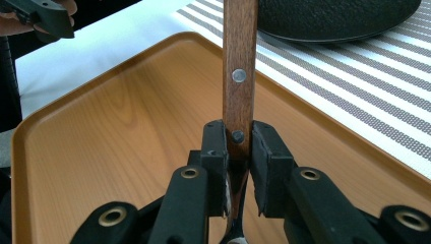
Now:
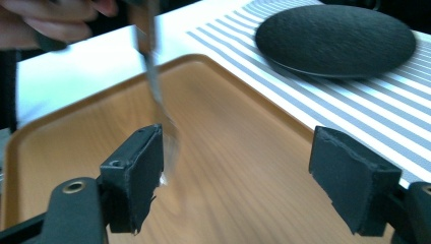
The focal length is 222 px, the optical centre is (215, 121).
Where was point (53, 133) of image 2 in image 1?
[54, 122]
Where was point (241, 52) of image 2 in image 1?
hidden
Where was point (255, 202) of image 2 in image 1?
hidden
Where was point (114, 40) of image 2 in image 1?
[107, 26]
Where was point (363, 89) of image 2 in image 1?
[357, 52]
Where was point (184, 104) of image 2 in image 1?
[175, 83]
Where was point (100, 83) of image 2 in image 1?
[95, 71]
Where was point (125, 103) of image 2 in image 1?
[119, 87]
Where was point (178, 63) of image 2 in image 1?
[169, 43]
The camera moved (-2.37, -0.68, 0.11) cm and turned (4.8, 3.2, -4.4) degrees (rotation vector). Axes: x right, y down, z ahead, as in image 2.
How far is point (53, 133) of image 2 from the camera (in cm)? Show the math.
Same point in image 1: (54, 122)
Lens distortion: small
Without the rotation = (54, 122) rotated by (-4.8, -3.2, 4.4) degrees = (34, 128)
Parallax in x = 34 − 53 = -19 px
Pixels from centre = 34 − 215 = -181 px
Depth = (focal length × move right − pixels from centre × move ahead) ÷ parallax = (222 × (-2.37) − (-181) × 0.11) ÷ (-19) = (-526.14 − (-19.91)) ÷ (-19) = -506.23 ÷ (-19) = 26.6 cm
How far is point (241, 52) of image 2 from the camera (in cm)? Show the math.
Same point in image 1: hidden, so can't triangulate
Depth by eye ≈ 34.7 cm
